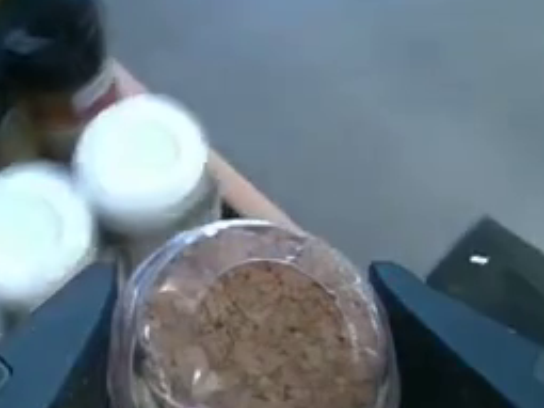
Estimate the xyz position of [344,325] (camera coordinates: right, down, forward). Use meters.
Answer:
(0.009, 0.016, 0.093)

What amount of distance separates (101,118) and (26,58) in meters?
0.04

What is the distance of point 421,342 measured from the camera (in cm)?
8.6

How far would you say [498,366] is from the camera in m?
0.07

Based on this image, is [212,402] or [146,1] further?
[146,1]

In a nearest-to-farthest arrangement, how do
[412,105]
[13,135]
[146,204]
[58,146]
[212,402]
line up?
[212,402] < [146,204] < [13,135] < [58,146] < [412,105]

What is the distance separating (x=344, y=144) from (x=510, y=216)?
322 millimetres

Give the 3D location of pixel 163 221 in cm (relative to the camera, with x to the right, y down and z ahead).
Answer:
(-3.7, 0.6, 22.7)

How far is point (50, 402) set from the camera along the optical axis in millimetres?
64

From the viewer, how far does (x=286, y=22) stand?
1483 millimetres

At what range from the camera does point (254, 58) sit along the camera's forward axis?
1.43m

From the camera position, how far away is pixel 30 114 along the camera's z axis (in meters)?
0.27

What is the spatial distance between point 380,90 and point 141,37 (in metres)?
0.51

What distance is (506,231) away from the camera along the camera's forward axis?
51.46 inches

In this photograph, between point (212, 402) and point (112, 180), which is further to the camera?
point (112, 180)

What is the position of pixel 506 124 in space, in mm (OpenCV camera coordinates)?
(445, -154, 1399)

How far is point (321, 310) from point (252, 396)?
0.01 metres

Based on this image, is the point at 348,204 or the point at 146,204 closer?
the point at 146,204

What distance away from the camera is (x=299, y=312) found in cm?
9.3

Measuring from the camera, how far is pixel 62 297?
8.9cm

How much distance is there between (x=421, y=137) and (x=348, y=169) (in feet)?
0.53

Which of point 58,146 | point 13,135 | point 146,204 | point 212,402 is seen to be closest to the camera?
point 212,402
